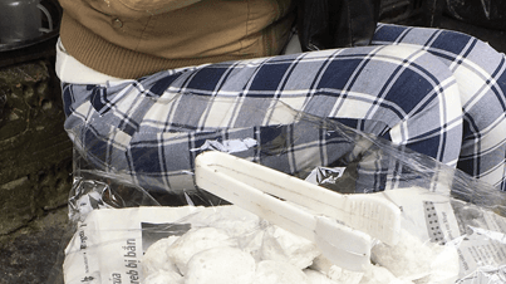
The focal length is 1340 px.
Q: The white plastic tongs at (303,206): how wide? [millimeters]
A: 47 mm
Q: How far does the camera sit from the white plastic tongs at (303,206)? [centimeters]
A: 122.7 cm
